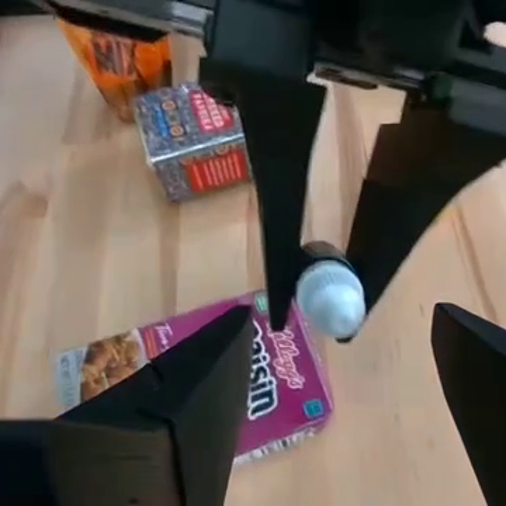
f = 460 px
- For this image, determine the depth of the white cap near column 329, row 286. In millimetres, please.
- 116 mm
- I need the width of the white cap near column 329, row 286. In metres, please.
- 0.017 m
